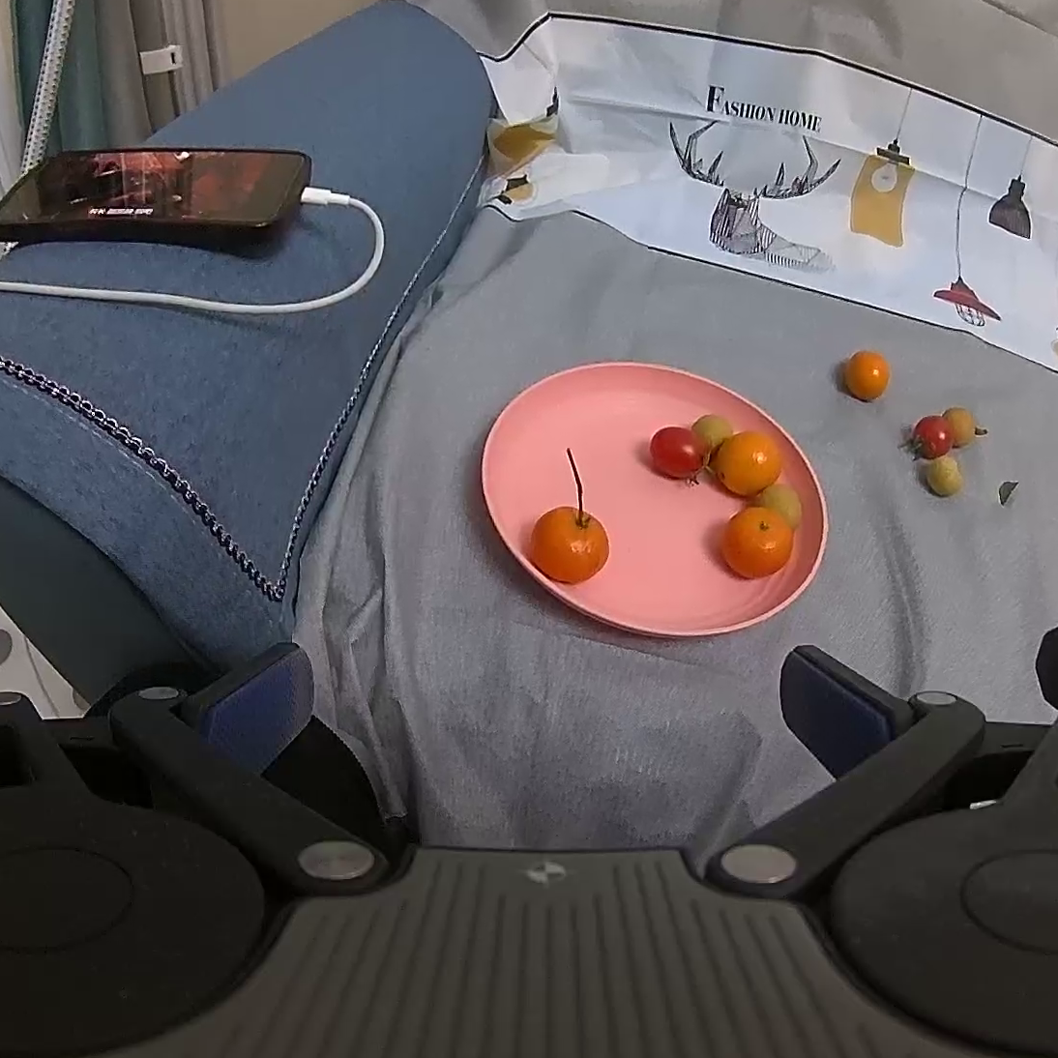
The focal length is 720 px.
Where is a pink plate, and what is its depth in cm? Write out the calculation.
Position in the image: (664, 579)
Endpoints: (485, 444), (821, 556)
Apparent size = √((821 − 485)² + (556 − 444)²) = 354 px
Actual size ≈ 19.7 cm
Depth = focal length × actual size / apparent size = 720 × 19.7 / 354 = 40.1 cm
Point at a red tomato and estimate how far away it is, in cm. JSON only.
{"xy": [675, 448], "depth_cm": 41.7}
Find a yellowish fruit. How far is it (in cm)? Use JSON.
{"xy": [782, 500], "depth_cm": 39.8}
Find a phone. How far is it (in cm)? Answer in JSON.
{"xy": [219, 199], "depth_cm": 28.7}
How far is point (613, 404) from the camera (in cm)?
45.7
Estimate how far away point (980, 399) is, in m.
0.526
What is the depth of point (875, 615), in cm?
37.9
